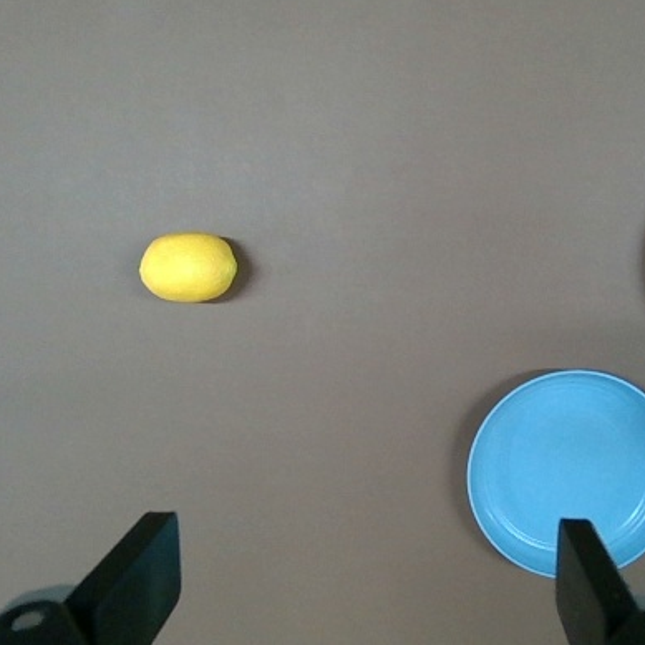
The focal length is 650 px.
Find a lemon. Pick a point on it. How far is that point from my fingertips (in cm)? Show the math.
Where the fingertips would meet: pixel (369, 550), depth ~ 16.4 cm
Lemon: pixel (189, 266), depth ~ 55.3 cm
Ahead = object depth - fingertip depth = 55.3 - 16.4 = 38.9 cm
Right of the fingertips ~ -17.9 cm
Down from the fingertips ~ -9.8 cm
Distance = sqrt(ahead**2 + right**2 + down**2) = sqrt(38.9**2 + (-17.9)**2 + (-9.8)**2) = 43.9 cm
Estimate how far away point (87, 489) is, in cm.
62.0
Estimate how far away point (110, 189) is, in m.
0.601
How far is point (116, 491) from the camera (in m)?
0.620
